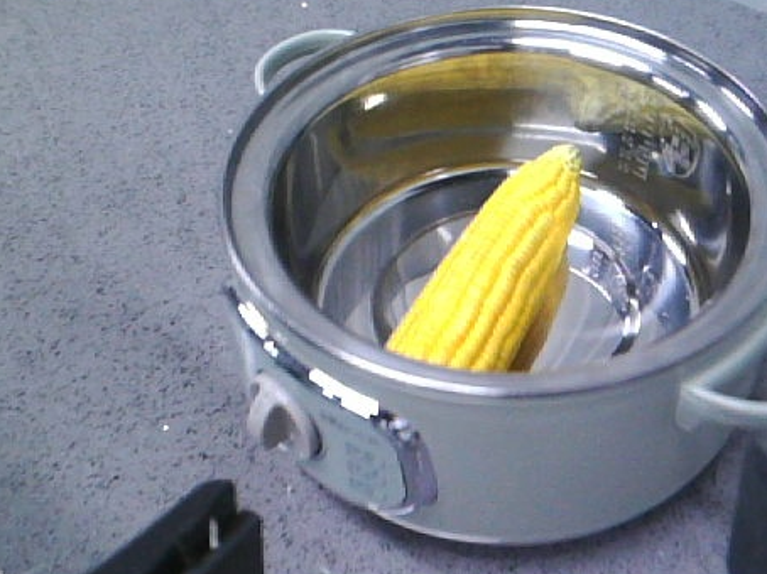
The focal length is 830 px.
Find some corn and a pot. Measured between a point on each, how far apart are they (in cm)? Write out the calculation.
Corn: at (473, 313), depth ≈ 35.1 cm
Pot: at (369, 156), depth ≈ 42.7 cm
Offset across the image ≈ 9.6 cm
Depth offset = 42.7 − 35.1 = 7.6 cm
Straight-line distance = √(offset across the image² + depth offset²) = √(9.6² + 7.6²) = 12.2 cm
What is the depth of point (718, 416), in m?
0.291
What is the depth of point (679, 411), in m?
0.300
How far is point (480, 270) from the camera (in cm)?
36.7
